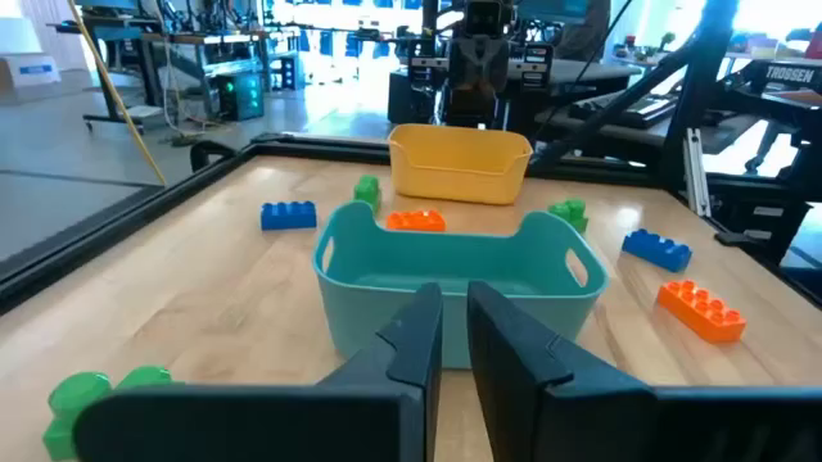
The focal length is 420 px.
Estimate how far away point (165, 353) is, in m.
0.30
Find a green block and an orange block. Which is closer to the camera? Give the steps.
Green block: at (366, 190), depth ~ 54.8 cm
Orange block: at (714, 321), depth ~ 34.6 cm
Compare the depths: 34.6 < 54.8
Answer: orange block
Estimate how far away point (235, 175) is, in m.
0.65
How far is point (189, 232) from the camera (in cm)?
47.1
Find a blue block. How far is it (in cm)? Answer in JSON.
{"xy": [663, 252], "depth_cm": 45.9}
